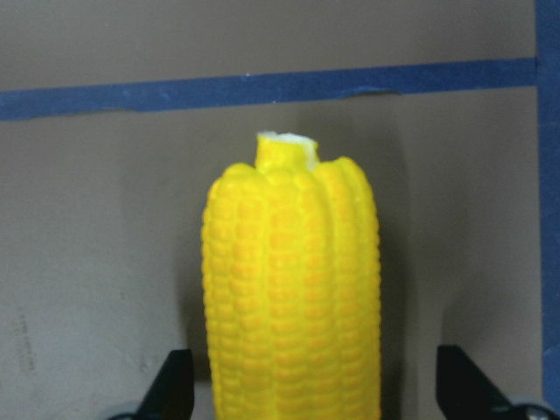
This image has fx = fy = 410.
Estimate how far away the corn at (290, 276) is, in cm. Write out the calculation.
Physical size ≈ 4.8 cm
Endpoints: (203, 278), (379, 274)
Apparent size = √((379 − 203)² + (278 − 274)²) = 176 px
Depth = focal length × physical size ÷ apparent size = 410 × 4.8 ÷ 176 = 11.2 cm
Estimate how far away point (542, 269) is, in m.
0.147
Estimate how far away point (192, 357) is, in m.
0.134
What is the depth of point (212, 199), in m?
0.112
